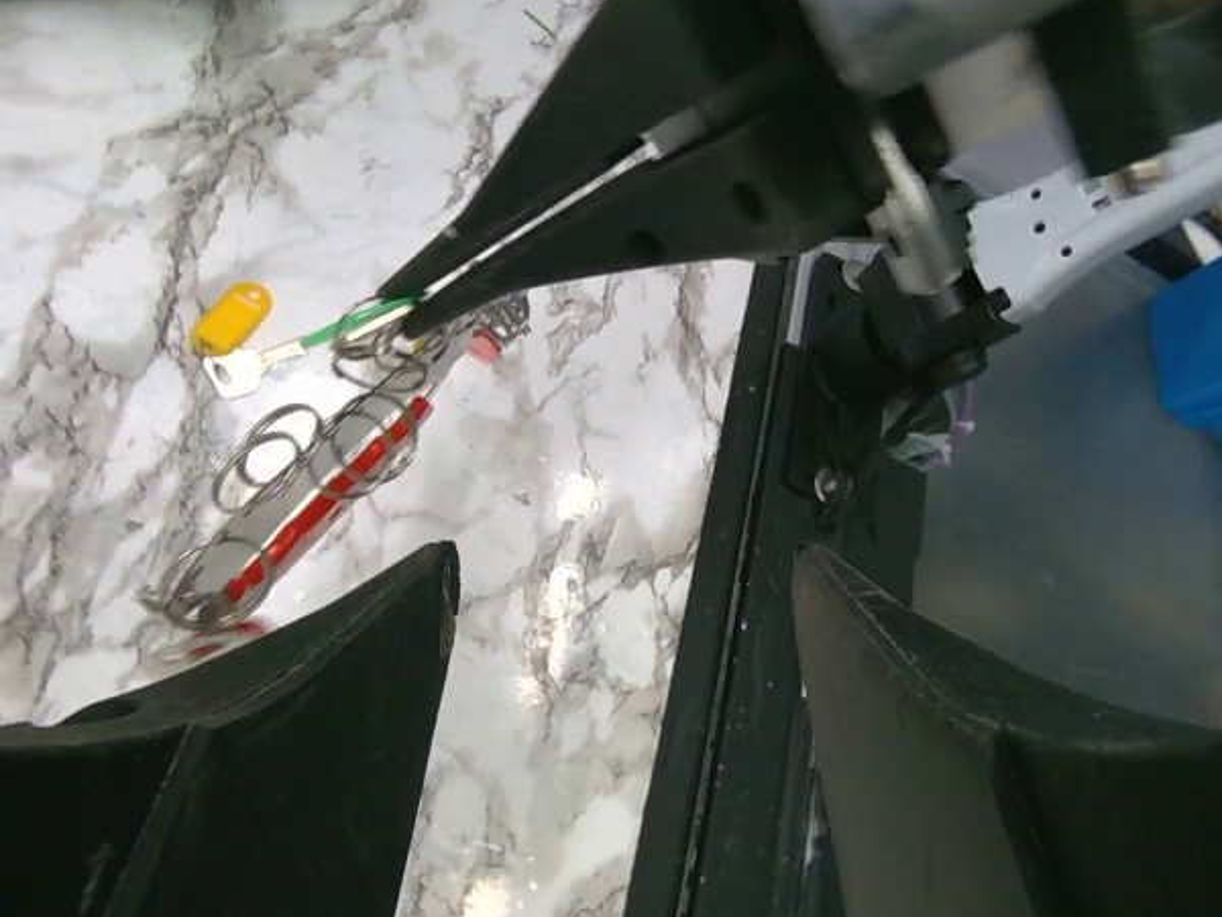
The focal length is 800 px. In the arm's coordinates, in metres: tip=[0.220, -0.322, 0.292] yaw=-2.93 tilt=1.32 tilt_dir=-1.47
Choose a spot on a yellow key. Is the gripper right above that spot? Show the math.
Yellow key: pixel (241, 308)
Spot straight below the gripper: (406, 719)
Error right in the picture: about -0.109 m
Error up in the picture: about 0.196 m
Picture right, in the arm's axes = (cos(yaw), sin(yaw)) = (cos(-2.93), sin(-2.93)) = (-0.978, -0.210)
Picture up, in the arm's axes = (-sin(yaw), cos(yaw)) = (0.210, -0.978)
Move = error right * picture right + error up * picture up = -0.109 * (-0.978, -0.210) + 0.196 * (0.210, -0.978) = (0.148, -0.169) m
Goal = tip + move = (0.220, -0.322) + (0.148, -0.169) = (0.368, -0.491) m
Distance to move = sqrt(0.148^2 + (-0.169)^2) = 0.225 m
Lined up (within 0.02 m)? 0.225 >= 0.02, so no
